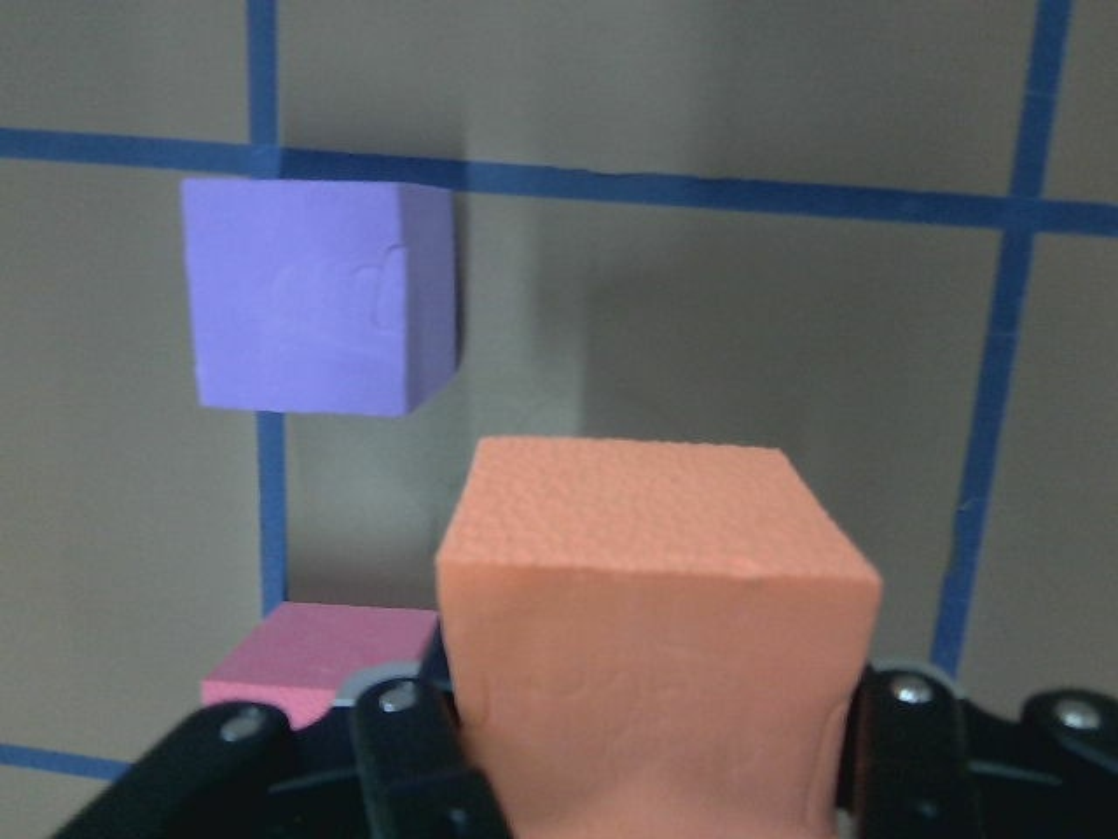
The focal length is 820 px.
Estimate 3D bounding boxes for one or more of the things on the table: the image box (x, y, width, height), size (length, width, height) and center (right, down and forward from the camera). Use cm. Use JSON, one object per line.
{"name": "purple block", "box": [182, 178, 276, 238], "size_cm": [6.1, 6.1, 6.5], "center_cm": [-6.5, -3.9, 24.8]}

